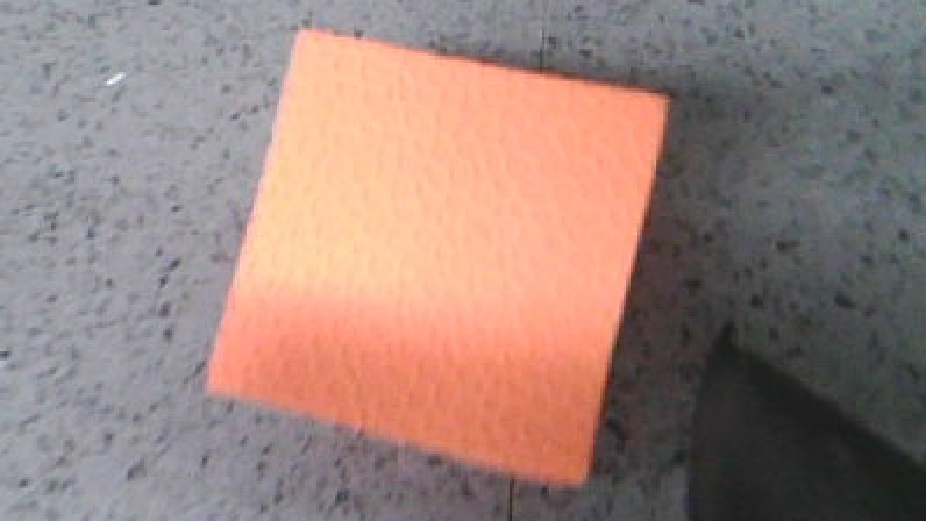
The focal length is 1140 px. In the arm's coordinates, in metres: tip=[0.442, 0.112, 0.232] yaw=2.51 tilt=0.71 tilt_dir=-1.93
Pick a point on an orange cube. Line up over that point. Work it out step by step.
Orange cube: at (429, 289)
Going straight down, the gripper lands at: (441, 476)
Gap right in the picture ≈ 0.007 m
Gap up in the picture ≈ 0.024 m
Picture right, in the arm's axes = (cos(yaw), sin(yaw)) = (cos(2.51), sin(2.51)) = (-0.807, 0.590)
Picture up, in the arm's axes = (-sin(yaw), cos(yaw)) = (-0.590, -0.807)
Move = gap right × picture right + gap up × picture up = 0.007 × (-0.807, 0.590) + 0.024 × (-0.590, -0.807) = (-0.020, -0.015) m
Goal = tip + move = (0.442, 0.112) + (-0.020, -0.015) = (0.422, 0.097) m
Distance to move = √((-0.020)² + (-0.015)²) = 0.025 m
Lined up already (within 0.02 m)? 0.025 ≥ 0.02, so no
